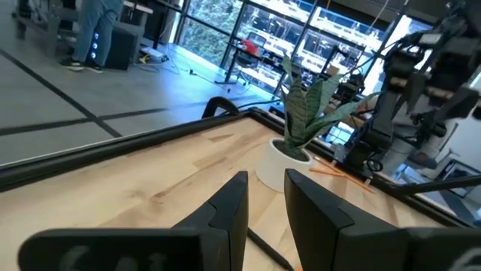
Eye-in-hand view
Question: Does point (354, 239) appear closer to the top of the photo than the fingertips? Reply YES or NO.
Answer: NO.

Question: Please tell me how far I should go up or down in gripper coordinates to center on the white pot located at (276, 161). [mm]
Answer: The gripper should go 145 mm down.

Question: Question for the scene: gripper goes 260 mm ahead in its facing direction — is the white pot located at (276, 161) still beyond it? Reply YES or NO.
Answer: YES

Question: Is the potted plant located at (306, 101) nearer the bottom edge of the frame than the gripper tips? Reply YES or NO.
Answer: NO.

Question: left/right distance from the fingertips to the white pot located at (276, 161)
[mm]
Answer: Around 52 mm to the right.

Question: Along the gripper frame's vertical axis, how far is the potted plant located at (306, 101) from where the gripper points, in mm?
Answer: The gripper should go 31 mm down.

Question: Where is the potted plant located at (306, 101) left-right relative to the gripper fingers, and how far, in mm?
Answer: Maybe 101 mm to the right.

